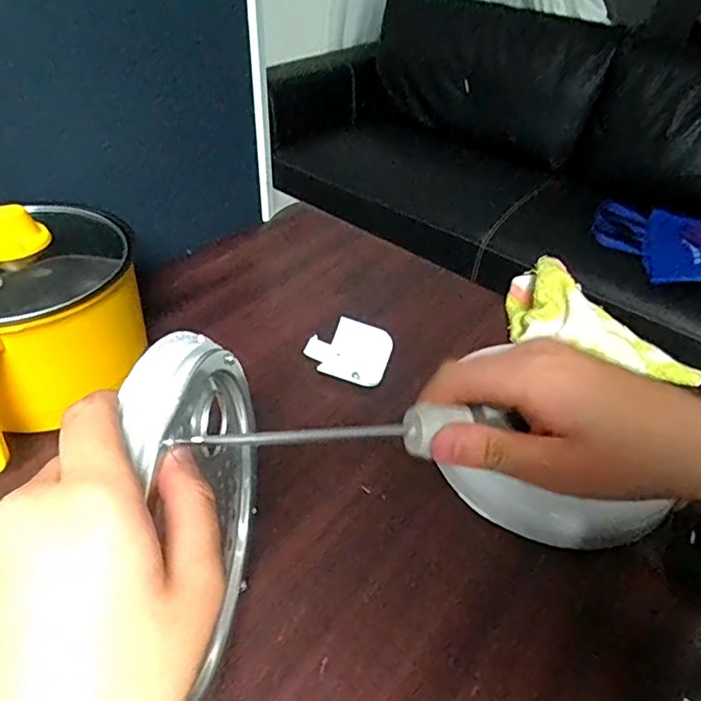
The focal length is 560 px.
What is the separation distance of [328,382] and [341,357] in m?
0.029

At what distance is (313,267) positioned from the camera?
676 millimetres

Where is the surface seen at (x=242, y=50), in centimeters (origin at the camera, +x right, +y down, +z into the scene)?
(-12.0, -33.2, 61.8)

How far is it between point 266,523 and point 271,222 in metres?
0.461

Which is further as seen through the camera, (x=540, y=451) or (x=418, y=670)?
(x=418, y=670)

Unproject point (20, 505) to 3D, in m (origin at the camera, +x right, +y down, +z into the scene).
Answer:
(-0.096, 0.045, 0.163)

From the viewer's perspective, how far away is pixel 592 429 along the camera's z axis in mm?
226

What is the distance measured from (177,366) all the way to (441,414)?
0.388ft

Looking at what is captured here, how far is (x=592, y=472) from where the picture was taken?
22.5 centimetres

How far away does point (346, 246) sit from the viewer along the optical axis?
28.02 inches

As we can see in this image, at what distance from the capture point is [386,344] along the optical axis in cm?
55.5

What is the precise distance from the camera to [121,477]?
175 mm

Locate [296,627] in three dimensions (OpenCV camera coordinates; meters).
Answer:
(-0.034, 0.177, 0.357)

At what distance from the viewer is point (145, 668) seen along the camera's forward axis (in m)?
0.161

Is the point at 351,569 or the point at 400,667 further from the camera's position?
the point at 351,569

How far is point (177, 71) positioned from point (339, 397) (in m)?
0.393

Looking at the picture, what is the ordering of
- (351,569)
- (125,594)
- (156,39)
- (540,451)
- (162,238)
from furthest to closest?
(162,238)
(156,39)
(351,569)
(540,451)
(125,594)

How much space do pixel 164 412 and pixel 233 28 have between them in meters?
0.538

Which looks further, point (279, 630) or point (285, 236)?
point (285, 236)

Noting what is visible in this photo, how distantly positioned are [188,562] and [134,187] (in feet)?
1.771

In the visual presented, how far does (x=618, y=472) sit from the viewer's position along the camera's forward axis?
0.734 ft

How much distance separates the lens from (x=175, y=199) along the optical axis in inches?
25.54

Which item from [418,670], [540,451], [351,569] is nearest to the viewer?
[540,451]
